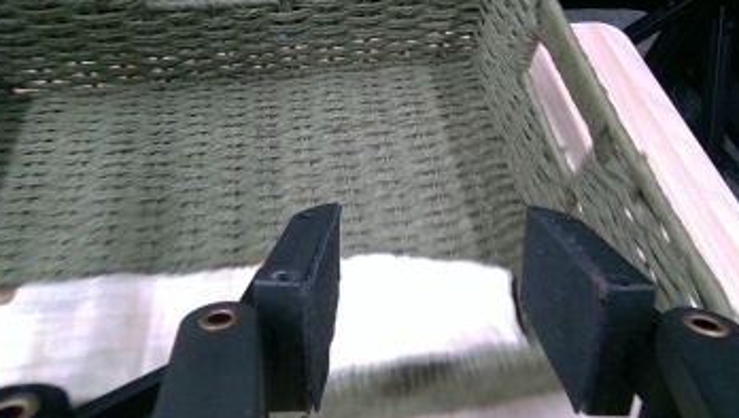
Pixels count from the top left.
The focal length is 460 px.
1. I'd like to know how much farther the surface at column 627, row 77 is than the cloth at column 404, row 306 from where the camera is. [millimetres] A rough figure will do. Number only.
114
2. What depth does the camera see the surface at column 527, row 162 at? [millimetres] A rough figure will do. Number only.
284
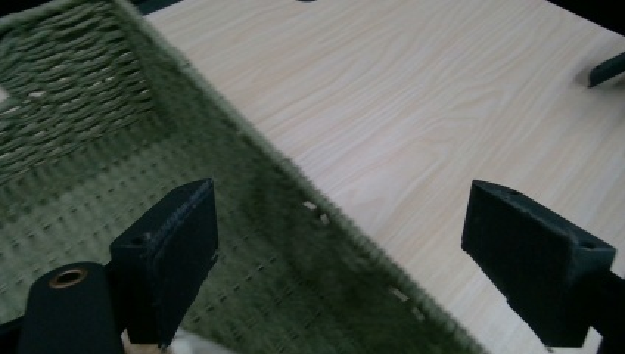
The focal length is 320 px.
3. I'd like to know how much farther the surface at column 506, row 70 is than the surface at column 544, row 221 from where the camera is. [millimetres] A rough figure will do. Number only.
294
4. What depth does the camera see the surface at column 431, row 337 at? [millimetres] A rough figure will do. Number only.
124
